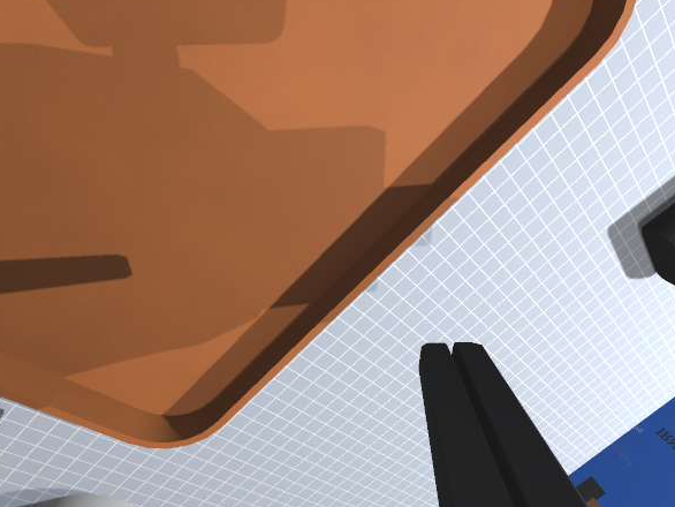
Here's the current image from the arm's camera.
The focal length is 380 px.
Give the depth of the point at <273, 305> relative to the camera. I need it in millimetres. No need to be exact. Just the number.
154
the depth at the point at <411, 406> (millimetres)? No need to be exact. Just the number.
202
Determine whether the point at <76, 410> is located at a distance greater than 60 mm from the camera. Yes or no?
Yes
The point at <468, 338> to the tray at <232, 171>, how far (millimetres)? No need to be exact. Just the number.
137
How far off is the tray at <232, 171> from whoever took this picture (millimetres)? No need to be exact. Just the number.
129
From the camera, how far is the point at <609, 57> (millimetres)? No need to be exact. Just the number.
141
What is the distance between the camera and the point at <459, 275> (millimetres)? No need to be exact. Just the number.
171
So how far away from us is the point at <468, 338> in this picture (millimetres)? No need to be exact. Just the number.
189
